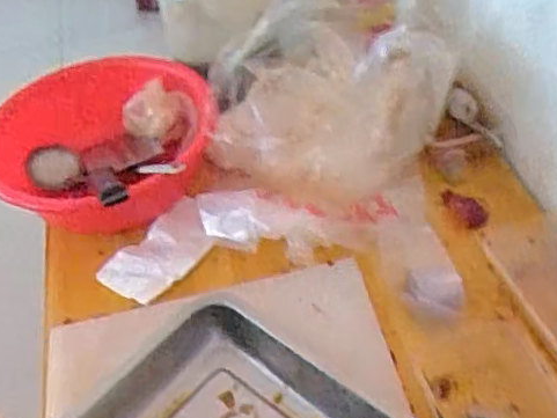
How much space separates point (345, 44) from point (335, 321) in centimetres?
34.8

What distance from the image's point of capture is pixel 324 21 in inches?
33.75

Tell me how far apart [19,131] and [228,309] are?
1.445 ft

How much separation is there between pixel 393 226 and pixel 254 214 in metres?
0.157

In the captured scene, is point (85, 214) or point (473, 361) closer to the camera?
point (473, 361)

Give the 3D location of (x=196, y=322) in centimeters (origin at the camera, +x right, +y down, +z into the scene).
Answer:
(-8.5, 11.8, 72.0)

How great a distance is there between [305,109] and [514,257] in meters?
0.312

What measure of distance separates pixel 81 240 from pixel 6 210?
0.316 ft

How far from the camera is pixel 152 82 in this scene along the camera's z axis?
3.025ft

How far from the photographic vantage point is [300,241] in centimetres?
78.3

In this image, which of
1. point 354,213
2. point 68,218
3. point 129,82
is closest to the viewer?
point 354,213

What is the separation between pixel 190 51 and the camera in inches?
45.59

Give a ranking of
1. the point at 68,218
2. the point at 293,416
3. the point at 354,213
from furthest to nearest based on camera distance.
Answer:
the point at 68,218 > the point at 354,213 > the point at 293,416

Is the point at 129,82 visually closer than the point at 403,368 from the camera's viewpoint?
No

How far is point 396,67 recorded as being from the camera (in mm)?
816

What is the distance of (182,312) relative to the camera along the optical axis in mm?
737

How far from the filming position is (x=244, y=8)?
3.084ft

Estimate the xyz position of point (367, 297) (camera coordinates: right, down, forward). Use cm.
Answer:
(9.8, 9.7, 74.6)

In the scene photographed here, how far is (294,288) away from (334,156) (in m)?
0.163

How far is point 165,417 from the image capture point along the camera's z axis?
2.272 feet

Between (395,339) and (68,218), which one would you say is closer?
(395,339)

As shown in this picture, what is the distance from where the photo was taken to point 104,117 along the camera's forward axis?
0.946 meters

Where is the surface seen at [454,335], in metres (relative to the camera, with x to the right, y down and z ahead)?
(0.181, 0.130, 0.691)
